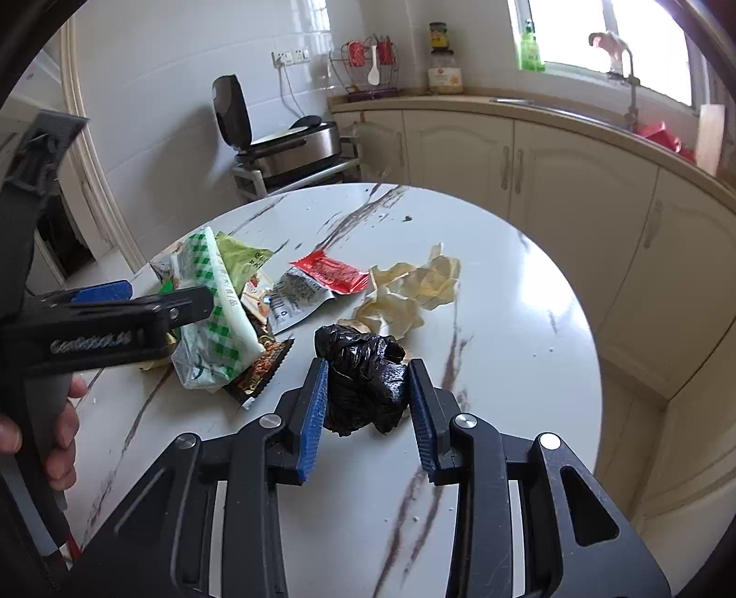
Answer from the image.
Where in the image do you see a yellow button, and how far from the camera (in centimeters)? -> No yellow button visible.
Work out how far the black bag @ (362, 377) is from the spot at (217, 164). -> Around 110.4cm.
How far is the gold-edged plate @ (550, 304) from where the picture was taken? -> Not in frame.
